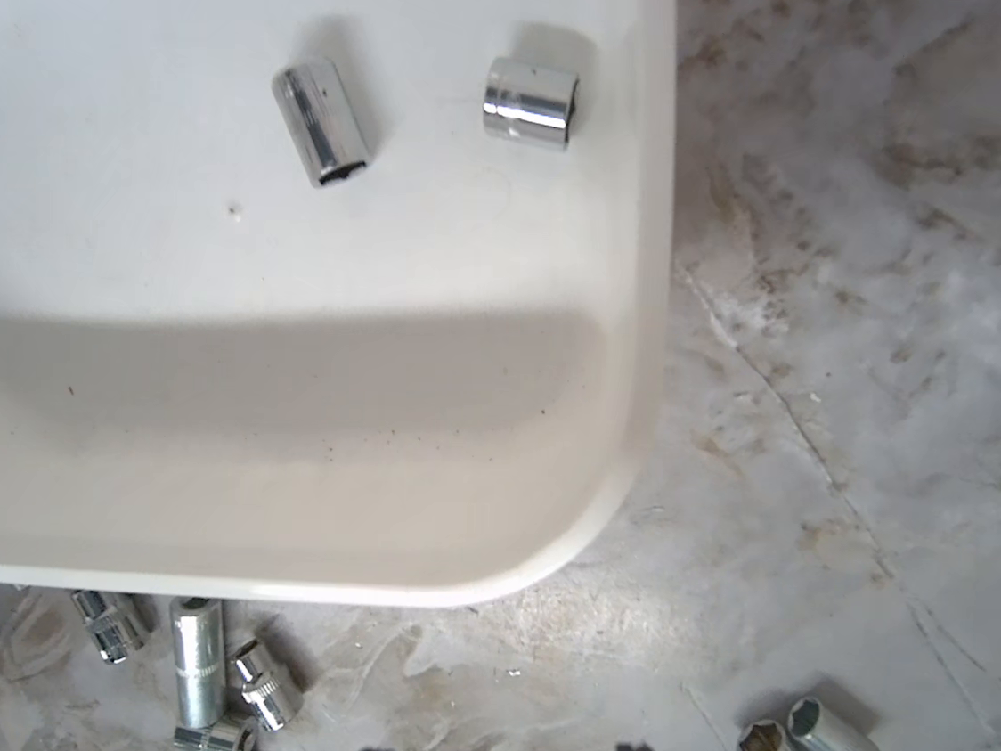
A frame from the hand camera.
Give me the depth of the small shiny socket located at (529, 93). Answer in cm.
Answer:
14.5 centimetres
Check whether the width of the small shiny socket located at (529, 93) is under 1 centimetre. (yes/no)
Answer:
No
